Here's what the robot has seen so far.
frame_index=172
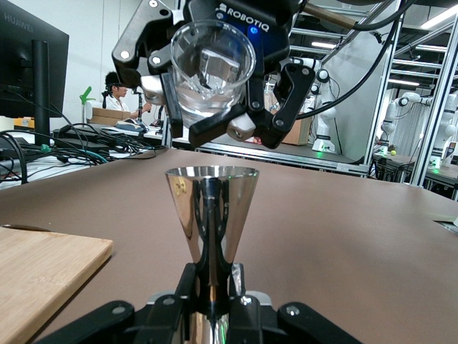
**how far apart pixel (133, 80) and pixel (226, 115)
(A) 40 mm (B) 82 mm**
B

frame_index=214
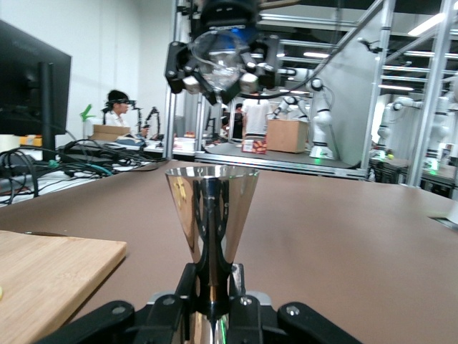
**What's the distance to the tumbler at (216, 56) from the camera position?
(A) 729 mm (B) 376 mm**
B

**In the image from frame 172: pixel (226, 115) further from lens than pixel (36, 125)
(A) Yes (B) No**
B

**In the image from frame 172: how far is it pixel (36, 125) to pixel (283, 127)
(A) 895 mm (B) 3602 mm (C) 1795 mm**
A

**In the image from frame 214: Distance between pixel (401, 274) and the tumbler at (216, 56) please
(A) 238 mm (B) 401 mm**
B

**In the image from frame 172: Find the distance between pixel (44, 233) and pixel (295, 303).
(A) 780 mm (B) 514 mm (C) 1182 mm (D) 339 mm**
D

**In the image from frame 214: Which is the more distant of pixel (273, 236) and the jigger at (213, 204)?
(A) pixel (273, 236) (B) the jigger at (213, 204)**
A

